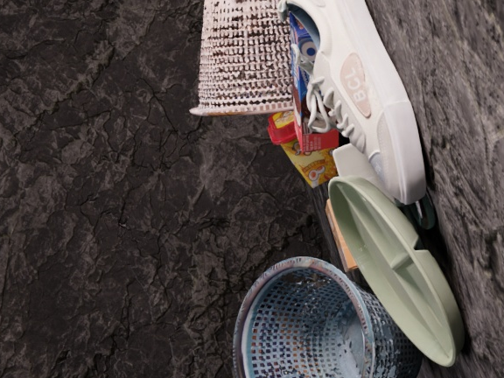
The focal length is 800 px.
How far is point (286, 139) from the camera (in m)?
1.29
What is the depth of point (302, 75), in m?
1.04
